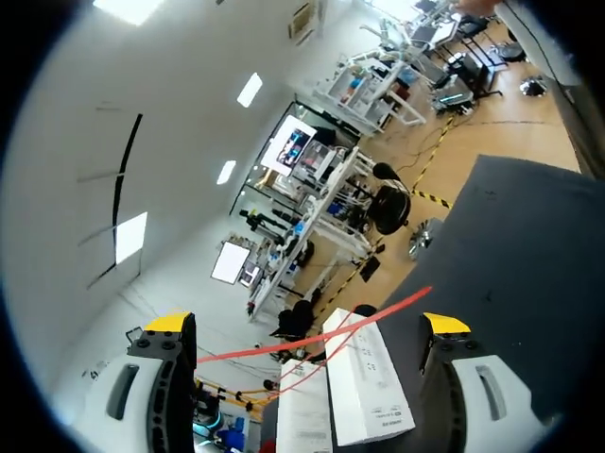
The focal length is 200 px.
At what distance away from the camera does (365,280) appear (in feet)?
6.137

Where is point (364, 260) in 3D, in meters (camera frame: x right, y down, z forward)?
(0.613, 0.312, 2.078)

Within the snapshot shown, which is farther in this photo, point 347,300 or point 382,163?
point 347,300

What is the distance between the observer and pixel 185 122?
1.873 metres

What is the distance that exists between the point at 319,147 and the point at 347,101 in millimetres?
2433

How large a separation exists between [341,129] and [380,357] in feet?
19.297

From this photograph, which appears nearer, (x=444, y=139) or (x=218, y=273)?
(x=444, y=139)

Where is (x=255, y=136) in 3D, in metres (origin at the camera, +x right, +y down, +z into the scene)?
(-1.383, -2.531, 4.779)

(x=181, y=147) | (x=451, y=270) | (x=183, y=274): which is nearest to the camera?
(x=451, y=270)

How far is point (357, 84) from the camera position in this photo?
3.342m

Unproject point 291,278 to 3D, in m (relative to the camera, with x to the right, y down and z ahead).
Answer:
(-0.355, 1.069, 4.365)

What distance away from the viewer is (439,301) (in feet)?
0.926

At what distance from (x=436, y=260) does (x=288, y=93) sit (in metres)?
5.592

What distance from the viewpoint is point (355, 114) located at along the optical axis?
11.798ft

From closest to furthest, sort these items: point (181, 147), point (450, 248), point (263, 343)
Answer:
1. point (450, 248)
2. point (181, 147)
3. point (263, 343)

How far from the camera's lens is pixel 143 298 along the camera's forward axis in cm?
207.1

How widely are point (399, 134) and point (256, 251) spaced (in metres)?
4.250

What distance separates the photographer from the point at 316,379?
1.352 ft

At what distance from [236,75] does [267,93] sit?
5.345ft

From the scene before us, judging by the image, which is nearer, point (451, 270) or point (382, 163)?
point (451, 270)

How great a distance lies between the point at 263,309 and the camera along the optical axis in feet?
9.269

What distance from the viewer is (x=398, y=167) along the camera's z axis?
7.713 ft

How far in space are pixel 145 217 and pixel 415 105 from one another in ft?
15.106
